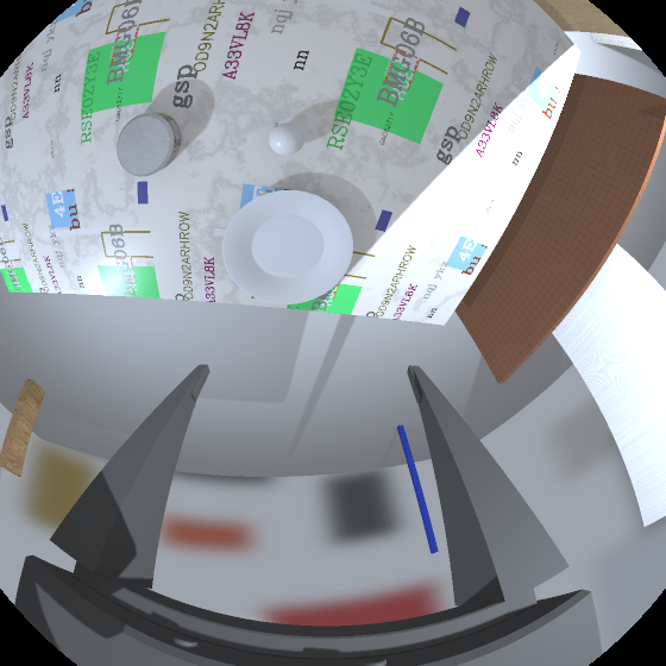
Measure the straight-line distance from the spot at pixel 158,301 to the plate near 288,247. (Unit: metres) Leave out the unit. 1.105
Quick one: depth of the ball near 287,138? (Unit: metres) Leave out the unit. 0.232
I want to know how far the can near 149,143 is from the camera. (Unit: metres) Leave out the unit. 0.196
Who's closer to the camera, the spot at pixel 209,364 or the plate near 288,247? plate near 288,247
